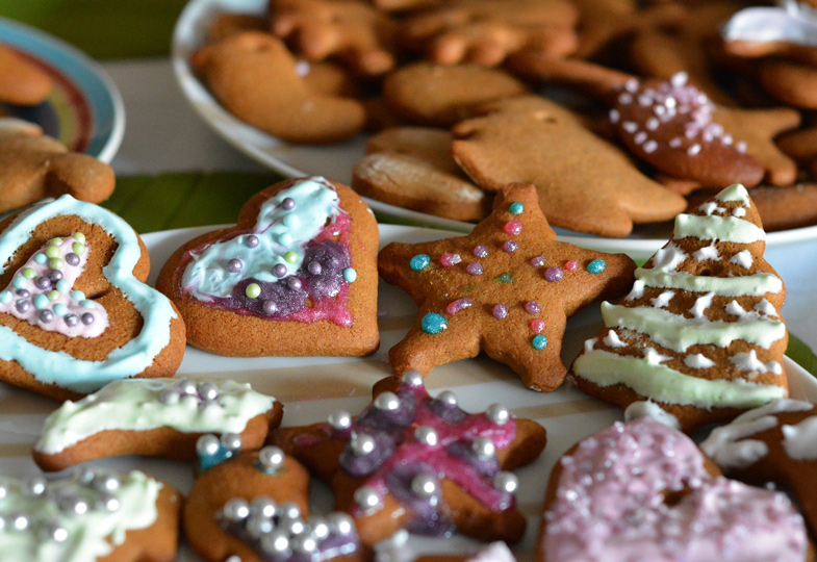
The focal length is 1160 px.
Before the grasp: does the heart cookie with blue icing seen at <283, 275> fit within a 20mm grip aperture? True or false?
False
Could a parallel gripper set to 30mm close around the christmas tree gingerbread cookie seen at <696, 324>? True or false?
False
